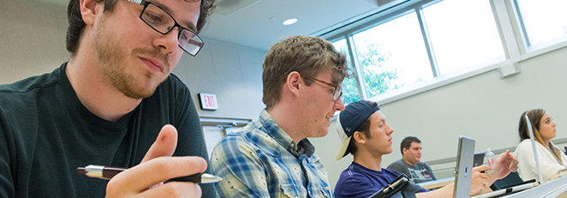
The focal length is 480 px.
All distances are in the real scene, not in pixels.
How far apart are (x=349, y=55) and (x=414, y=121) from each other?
4.65 ft

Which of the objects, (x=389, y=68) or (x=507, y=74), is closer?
(x=507, y=74)

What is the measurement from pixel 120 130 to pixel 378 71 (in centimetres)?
628

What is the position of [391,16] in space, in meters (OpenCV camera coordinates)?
(1.52, -1.15, 6.77)

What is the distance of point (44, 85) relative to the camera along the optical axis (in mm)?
979

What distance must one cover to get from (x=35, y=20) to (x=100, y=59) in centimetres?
413

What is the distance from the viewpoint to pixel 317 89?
1786 mm

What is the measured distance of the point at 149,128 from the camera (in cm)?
108

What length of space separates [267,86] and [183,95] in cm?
70

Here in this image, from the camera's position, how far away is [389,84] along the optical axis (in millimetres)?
6900

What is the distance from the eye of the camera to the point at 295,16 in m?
6.12

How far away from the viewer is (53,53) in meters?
4.59

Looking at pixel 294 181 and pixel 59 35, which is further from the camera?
pixel 59 35

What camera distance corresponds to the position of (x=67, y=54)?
4.73m

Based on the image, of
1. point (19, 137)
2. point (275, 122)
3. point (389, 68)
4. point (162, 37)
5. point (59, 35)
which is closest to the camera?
point (19, 137)

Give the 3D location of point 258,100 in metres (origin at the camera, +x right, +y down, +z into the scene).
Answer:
(-0.37, 0.03, 6.95)

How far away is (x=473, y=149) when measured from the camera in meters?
1.38

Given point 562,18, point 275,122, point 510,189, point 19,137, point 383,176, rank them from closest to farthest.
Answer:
1. point 19,137
2. point 510,189
3. point 275,122
4. point 383,176
5. point 562,18

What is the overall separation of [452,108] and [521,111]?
2.63 feet

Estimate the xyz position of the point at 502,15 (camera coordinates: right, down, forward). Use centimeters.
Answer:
(266, -101, 587)

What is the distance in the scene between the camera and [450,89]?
6.20 meters

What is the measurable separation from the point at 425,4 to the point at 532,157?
3437 mm

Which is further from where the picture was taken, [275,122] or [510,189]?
[275,122]
